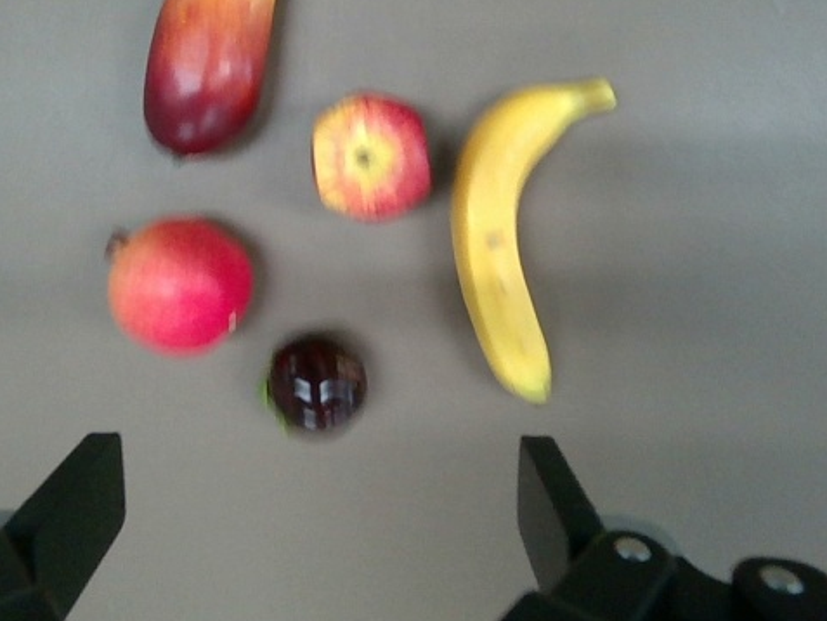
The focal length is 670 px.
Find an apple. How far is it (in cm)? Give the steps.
Position in the image: (370, 156)
Edge pixels: (371, 92), (371, 221)
Span in the image = 221 − 92 = 129 px
Physical span ≈ 6.8 cm
Distance from the camera = focal length × physical span / span in the image = 670 × 6.8 / 129 = 35.3 cm
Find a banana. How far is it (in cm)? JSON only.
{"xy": [524, 124], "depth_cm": 37.7}
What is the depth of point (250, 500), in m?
0.447
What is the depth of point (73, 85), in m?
0.419
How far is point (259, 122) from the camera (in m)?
0.417
